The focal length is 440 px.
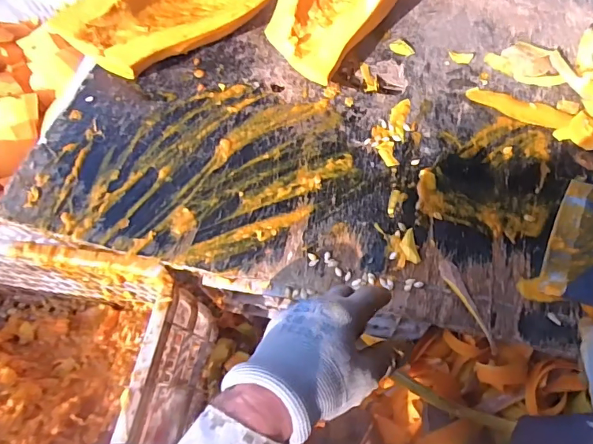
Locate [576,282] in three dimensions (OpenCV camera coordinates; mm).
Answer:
(322, 70, 464)

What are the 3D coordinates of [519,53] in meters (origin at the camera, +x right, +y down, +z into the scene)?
(0.349, -0.265, 0.620)

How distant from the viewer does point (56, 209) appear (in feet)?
1.947

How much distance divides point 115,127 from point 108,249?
0.175 metres

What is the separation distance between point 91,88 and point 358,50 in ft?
1.289

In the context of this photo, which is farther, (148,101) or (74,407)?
(74,407)

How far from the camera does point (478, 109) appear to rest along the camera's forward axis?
0.596 metres

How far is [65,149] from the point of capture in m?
0.628

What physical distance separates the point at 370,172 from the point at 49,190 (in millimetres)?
401

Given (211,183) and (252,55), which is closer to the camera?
(211,183)

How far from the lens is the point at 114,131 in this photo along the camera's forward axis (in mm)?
635

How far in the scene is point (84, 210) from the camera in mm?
591

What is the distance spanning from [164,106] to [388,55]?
33.9 cm

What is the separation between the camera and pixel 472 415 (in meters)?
0.629

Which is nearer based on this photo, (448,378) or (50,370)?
(448,378)

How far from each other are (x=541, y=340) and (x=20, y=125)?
2.822 ft

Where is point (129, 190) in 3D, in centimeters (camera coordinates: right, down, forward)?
(-20.4, -4.4, 59.9)

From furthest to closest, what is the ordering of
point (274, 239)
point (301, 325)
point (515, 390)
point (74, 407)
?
point (74, 407) → point (515, 390) → point (274, 239) → point (301, 325)

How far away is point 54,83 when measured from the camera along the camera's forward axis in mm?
846

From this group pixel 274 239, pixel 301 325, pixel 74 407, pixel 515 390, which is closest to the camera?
pixel 301 325

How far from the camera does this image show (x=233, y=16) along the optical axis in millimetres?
643

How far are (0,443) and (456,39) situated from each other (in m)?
0.873

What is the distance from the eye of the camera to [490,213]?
528 mm
